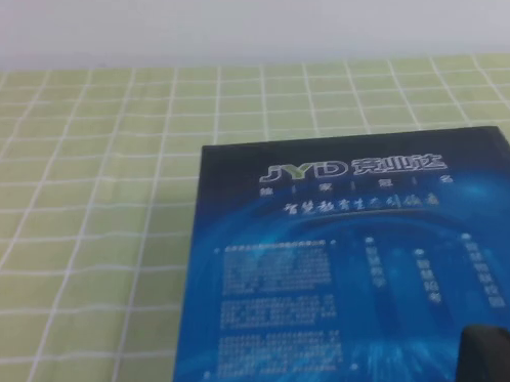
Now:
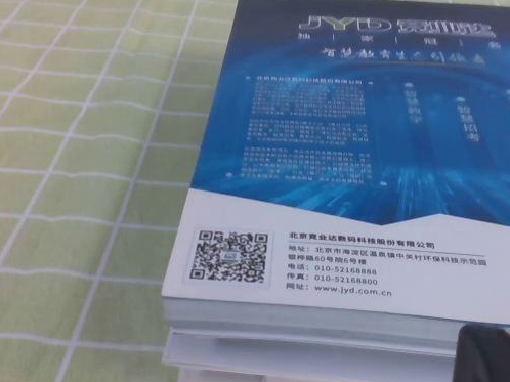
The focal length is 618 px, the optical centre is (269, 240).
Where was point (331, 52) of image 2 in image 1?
[293, 208]
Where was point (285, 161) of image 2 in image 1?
[259, 350]
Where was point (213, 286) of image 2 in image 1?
out of view
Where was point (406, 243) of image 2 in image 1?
out of view
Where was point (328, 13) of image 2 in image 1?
[287, 161]
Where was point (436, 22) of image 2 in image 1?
[389, 157]
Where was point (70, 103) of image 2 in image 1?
[52, 273]
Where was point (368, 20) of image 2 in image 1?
[324, 165]
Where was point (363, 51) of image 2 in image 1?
[323, 203]
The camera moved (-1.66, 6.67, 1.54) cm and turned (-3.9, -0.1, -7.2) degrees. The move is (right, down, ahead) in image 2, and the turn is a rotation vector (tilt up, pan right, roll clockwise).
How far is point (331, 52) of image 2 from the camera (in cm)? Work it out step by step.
Match in image 1: (293, 208)
Lens distortion: small
Without the rotation = (293, 208) rotated by (3.9, 0.1, 7.2) degrees = (301, 169)
Shift in y = 169 - 52 = 117 px
Pixels from centre = 169 - 240 = -71 px
Depth = (focal length × move down - pixels from centre × move ahead) / shift = (618 × 6.67 - (-71) × 1.54) / 117 = (4122.06 - (-109.34)) / 117 = 4231.4 / 117 = 36.2 cm
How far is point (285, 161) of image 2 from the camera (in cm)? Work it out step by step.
Match in image 1: (259, 350)
Lens distortion: small
Without the rotation = (259, 350) rotated by (3.9, 0.1, 7.2) degrees = (249, 305)
Shift in y = 305 - 161 = 144 px
Pixels from centre = 305 - 240 = 65 px
Depth = (focal length × move down - pixels from centre × move ahead) / shift = (618 × 6.67 - 65 × 1.54) / 144 = (4122.06 - 100.1) / 144 = 4021.96 / 144 = 27.9 cm
